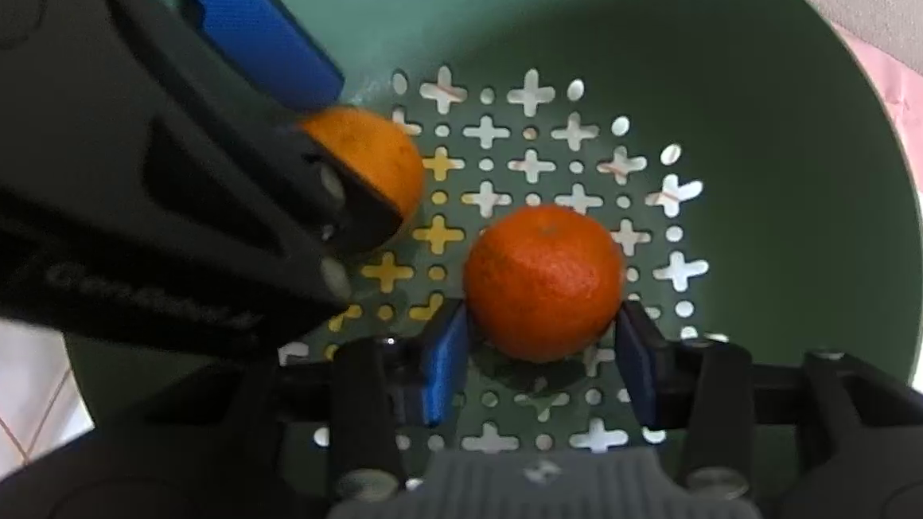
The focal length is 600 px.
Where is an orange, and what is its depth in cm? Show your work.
Location: (543, 271)
Endpoints: (476, 324), (612, 239)
Apparent size = √((612 - 476)² + (324 - 239)²) = 160 px
True size ≈ 3.7 cm
Distance = focal length · true size / apparent size = 600 · 3.7 / 160 = 13.9 cm
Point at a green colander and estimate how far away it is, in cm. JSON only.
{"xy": [566, 40], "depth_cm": 20.4}
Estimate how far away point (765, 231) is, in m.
0.17
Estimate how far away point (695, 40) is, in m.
0.18
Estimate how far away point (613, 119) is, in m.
0.21
